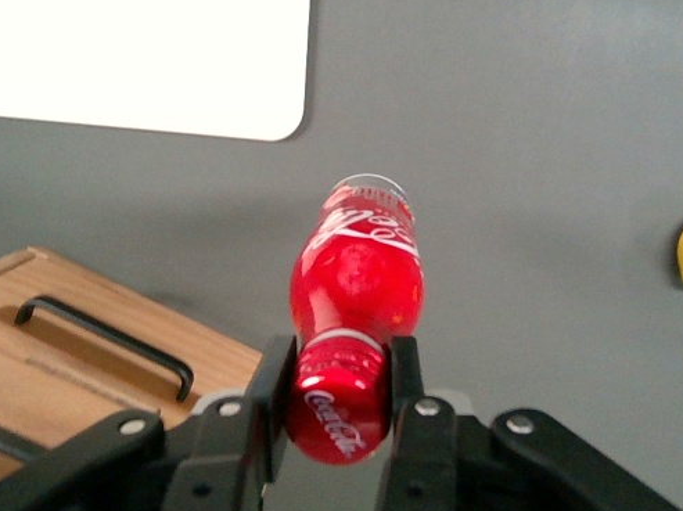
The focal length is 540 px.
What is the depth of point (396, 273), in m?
0.184
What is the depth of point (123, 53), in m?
0.551
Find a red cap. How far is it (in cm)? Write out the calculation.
Position in the image: (340, 407)
Endpoints: (337, 337), (337, 463)
Size in pixels = 463 − 337 = 126 px
Actual size ≈ 3.1 cm
Distance from the camera = focal length × actual size / size in pixels = 540 × 3.1 / 126 = 13.3 cm
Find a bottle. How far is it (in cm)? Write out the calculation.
Position in the image: (358, 283)
Endpoints: (293, 317), (416, 321)
Size in pixels = √((416 − 293)² + (321 − 317)²) = 123 px
Actual size ≈ 4.2 cm
Distance from the camera = focal length × actual size / size in pixels = 540 × 4.2 / 123 = 18.4 cm
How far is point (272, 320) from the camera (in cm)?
60.6
